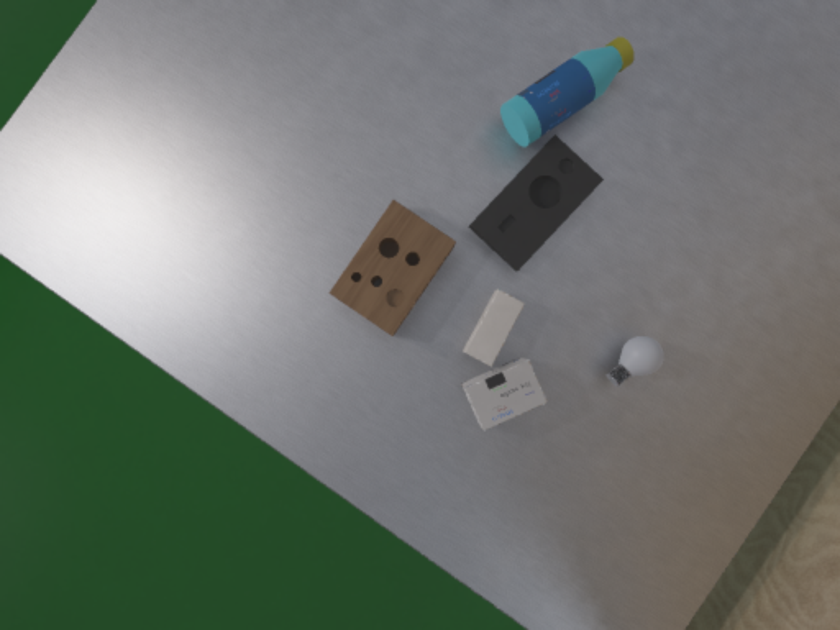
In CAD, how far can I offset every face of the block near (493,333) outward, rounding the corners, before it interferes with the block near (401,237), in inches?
2.4
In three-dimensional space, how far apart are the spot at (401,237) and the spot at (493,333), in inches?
5.1
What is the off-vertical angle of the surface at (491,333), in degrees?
90
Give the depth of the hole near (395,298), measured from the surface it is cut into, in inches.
0.2
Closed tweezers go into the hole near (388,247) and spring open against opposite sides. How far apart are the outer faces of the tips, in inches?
0.8
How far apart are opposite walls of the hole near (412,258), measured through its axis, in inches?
0.6
